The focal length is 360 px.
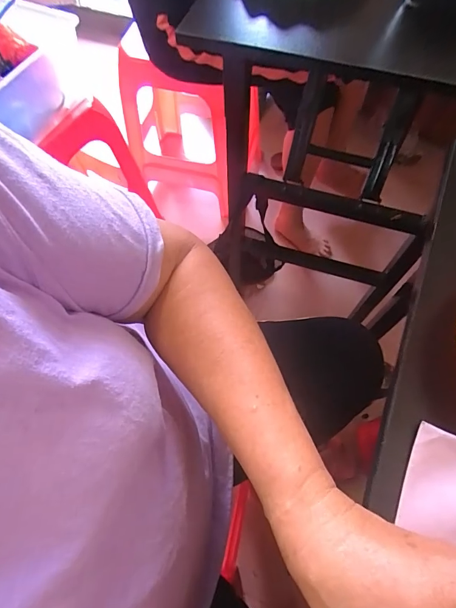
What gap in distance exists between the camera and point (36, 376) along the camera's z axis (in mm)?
162

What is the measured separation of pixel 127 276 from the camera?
0.24 m

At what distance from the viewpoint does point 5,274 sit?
172 mm

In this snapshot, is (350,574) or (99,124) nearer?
(350,574)

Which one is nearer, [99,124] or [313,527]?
[313,527]

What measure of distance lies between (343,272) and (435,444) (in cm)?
62.9

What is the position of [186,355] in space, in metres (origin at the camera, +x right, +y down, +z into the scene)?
(-0.030, 0.038, 0.256)

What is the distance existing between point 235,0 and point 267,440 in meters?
0.54

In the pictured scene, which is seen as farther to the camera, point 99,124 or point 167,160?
point 167,160

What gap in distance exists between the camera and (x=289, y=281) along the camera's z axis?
3.744ft

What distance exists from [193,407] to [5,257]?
0.26 meters

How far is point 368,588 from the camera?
0.477 feet

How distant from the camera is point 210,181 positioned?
3.908ft

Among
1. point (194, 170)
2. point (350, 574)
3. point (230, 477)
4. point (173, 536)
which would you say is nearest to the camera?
point (350, 574)

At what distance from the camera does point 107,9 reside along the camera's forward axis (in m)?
1.84

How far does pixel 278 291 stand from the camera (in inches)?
45.95

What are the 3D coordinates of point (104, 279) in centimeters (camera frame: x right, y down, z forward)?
(-7.8, -1.5, 22.6)

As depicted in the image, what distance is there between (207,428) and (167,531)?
0.16m

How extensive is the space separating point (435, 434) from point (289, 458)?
10.8cm

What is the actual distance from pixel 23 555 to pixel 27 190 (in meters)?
0.17

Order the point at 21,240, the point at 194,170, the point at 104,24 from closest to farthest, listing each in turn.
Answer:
the point at 21,240 → the point at 194,170 → the point at 104,24

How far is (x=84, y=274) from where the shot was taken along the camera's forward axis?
21.2 cm

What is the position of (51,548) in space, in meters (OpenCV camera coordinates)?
(-0.082, 0.114, 0.161)
